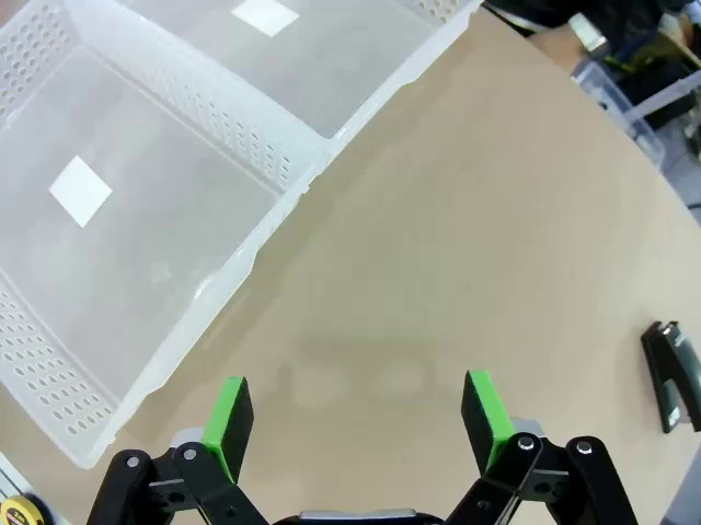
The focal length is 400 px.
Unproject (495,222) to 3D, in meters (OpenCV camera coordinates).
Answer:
(0.111, -0.037, 0.292)

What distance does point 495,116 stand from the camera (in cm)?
30.6

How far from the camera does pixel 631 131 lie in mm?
1431

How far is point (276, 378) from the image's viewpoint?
0.252 meters

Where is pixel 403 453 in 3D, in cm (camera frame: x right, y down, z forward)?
(3.7, 12.8, 25.7)

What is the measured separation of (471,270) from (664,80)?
1.699m

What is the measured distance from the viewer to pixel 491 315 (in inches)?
11.06

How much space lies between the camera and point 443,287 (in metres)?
0.278

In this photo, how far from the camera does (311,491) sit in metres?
0.244

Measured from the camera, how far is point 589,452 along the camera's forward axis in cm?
8.3

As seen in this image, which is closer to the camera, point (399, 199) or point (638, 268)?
point (399, 199)

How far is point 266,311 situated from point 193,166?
0.375ft

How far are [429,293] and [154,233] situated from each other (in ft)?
0.641

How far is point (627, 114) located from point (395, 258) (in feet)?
5.814

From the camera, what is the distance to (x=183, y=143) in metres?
0.261

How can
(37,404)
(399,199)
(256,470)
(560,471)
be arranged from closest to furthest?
(560,471), (37,404), (256,470), (399,199)

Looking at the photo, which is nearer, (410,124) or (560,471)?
(560,471)
